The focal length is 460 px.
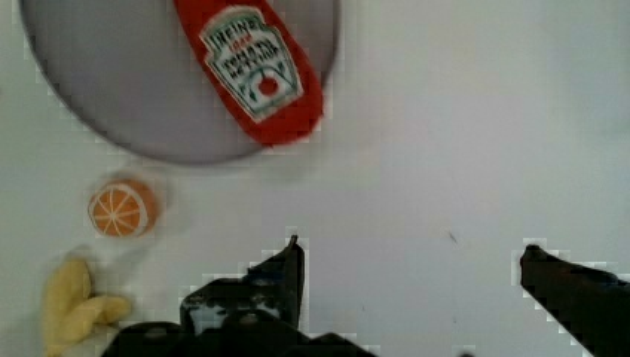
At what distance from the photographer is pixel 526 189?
0.37 metres

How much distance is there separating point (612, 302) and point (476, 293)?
252 millimetres

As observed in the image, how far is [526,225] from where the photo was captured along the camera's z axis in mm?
369

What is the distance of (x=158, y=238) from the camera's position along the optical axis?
0.37 m

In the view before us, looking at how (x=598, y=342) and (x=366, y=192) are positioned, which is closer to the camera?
(x=598, y=342)

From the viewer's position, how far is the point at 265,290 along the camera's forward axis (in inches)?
4.59

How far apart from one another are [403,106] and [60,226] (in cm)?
30.0

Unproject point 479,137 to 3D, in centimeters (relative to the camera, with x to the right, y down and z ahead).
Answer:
(13.1, -2.9, 38.0)

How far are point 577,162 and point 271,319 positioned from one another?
1.158 ft

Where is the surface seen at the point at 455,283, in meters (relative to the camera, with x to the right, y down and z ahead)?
(0.106, 0.086, 0.360)

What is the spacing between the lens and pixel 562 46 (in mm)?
388

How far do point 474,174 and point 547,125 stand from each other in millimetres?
74

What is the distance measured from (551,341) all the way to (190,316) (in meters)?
0.33

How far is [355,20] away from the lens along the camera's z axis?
38.6cm

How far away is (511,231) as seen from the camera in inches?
14.49

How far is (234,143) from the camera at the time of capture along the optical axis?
1.197 ft

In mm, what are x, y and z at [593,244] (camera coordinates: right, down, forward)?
(216, 57, 363)

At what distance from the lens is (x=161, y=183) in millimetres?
374

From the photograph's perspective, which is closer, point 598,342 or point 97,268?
point 598,342

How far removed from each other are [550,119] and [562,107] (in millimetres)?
14
